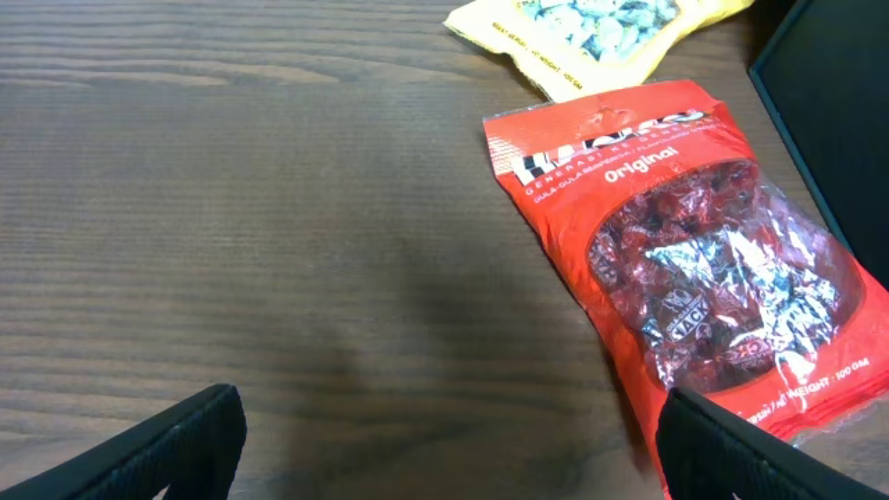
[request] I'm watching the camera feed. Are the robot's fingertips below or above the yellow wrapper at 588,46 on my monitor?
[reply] Below
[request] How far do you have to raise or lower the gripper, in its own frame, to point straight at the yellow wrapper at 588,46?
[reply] Up: 6.5 cm
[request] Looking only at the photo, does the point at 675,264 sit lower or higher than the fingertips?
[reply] Higher
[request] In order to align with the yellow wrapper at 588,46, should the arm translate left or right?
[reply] Right
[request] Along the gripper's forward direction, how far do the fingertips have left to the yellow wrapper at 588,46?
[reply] About 19.2 cm
